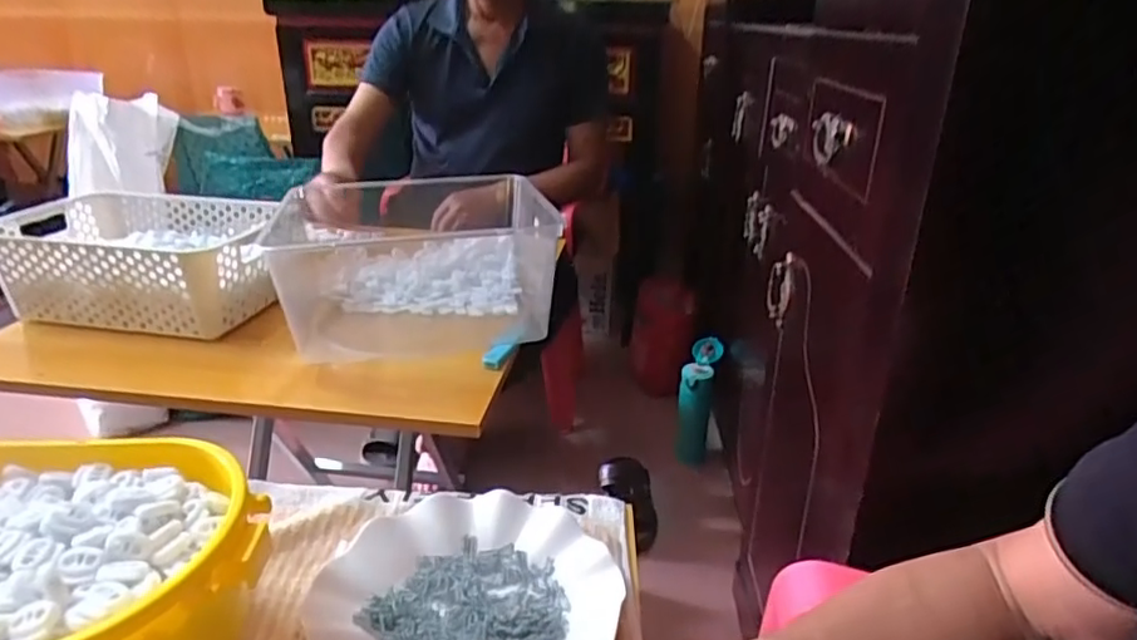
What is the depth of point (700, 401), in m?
1.435
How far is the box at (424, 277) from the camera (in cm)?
84.6
